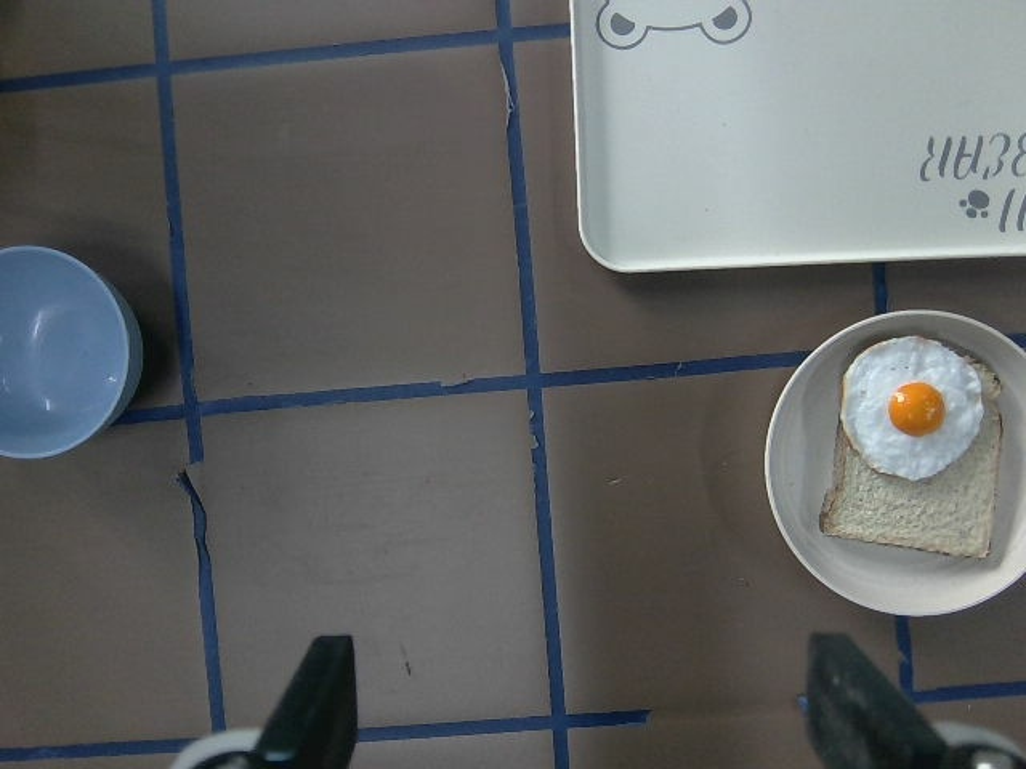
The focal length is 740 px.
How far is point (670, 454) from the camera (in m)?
0.513
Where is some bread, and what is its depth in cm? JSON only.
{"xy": [941, 513], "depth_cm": 48.9}
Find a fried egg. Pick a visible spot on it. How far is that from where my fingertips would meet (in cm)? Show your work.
Where the fingertips would meet: pixel (575, 653), depth ≈ 16.0 cm
Fried egg: pixel (909, 401), depth ≈ 47.2 cm
Ahead = object depth − fingertip depth = 47.2 − 16.0 = 31.2 cm
Right of the fingertips ≈ 23.7 cm
Down from the fingertips ≈ -4.9 cm
Straight-line distance = √(ahead² + right² + down²) = √(31.2² + 23.7² + (-4.9)²) = 39.5 cm
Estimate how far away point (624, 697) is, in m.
0.517
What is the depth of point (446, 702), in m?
0.521
